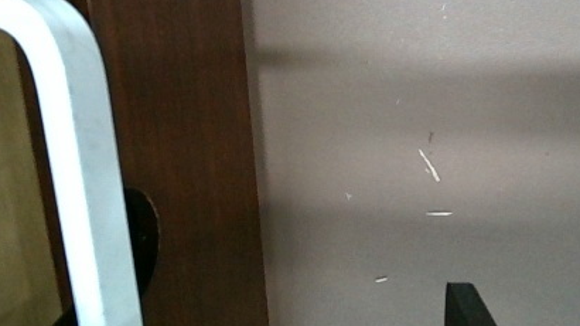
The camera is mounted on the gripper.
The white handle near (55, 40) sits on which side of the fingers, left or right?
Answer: To grasp the white handle near (55, 40), the jaws have to slide left.
